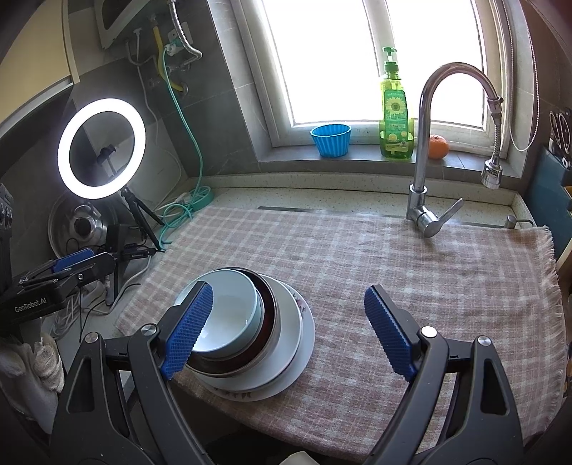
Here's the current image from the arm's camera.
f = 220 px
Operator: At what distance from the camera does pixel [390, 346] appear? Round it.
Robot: approx. 8 cm
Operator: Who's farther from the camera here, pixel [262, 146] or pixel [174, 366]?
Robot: pixel [262, 146]
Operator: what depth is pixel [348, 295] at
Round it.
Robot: approx. 32 cm
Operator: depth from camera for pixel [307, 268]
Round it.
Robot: approx. 38 cm
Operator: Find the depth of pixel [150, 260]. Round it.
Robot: approx. 55 cm
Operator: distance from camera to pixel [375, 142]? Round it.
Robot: approx. 58 cm
